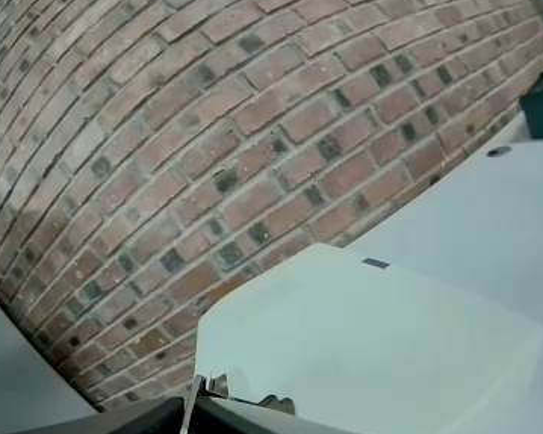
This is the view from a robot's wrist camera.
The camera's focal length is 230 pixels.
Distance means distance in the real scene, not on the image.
the spot at (177,263) to the spot at (91,386) straight line	48.6 cm
the spot at (91,386) observed depth	38.7 cm
the spot at (117,401) range from camera	40.4 cm
the spot at (344,144) → the spot at (82,88) length	51.5 cm
